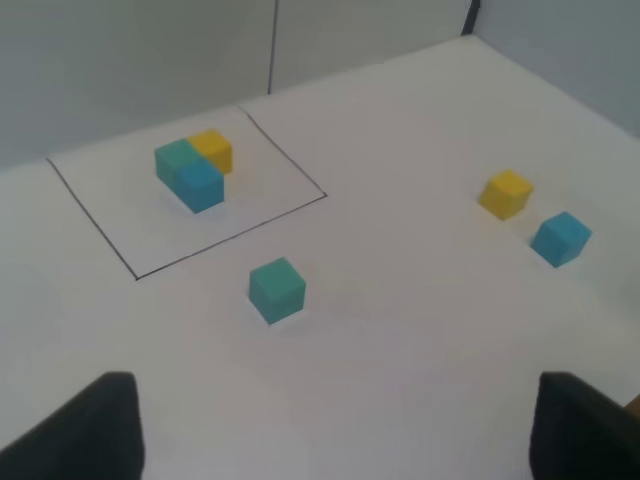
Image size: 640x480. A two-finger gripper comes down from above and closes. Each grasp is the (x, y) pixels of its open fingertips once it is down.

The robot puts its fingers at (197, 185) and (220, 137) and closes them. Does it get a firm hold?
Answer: No

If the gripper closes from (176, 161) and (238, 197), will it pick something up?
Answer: No

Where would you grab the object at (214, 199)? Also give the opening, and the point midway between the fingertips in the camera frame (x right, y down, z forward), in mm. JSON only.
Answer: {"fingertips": [[165, 190], [240, 164]], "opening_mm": 87, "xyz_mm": [-124, -64, 656]}

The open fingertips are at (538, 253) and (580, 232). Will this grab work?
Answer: Yes

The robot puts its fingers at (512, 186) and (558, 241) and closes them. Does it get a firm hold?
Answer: No

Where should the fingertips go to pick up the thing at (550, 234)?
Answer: [[530, 217], [592, 268]]

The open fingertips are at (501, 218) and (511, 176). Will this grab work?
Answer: Yes

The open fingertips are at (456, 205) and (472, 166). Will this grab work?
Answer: No

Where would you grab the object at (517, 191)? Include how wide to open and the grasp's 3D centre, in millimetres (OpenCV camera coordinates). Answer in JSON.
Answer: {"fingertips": [[488, 175], [536, 211]], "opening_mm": 70, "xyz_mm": [215, -48, 681]}

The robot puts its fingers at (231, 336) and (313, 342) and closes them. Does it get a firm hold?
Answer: No

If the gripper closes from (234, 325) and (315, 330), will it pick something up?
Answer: No

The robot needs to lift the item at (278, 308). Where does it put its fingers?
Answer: [[238, 293], [315, 299]]

